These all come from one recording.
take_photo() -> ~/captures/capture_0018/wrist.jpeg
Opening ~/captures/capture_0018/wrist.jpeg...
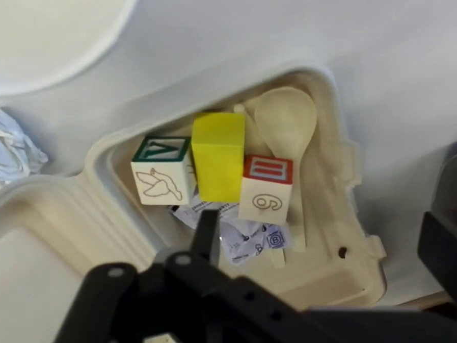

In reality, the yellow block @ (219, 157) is 3 cm wide.
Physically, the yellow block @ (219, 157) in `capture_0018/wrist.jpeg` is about 6 cm in length.
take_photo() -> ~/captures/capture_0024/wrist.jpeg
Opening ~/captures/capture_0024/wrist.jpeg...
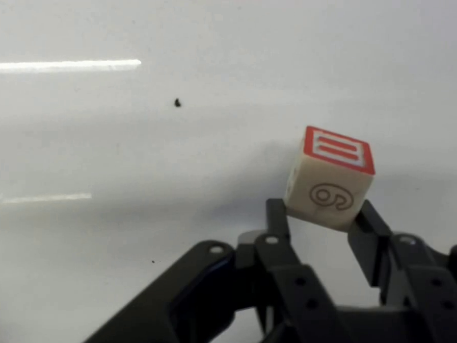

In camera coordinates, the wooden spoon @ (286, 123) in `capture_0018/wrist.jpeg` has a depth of 22 cm.
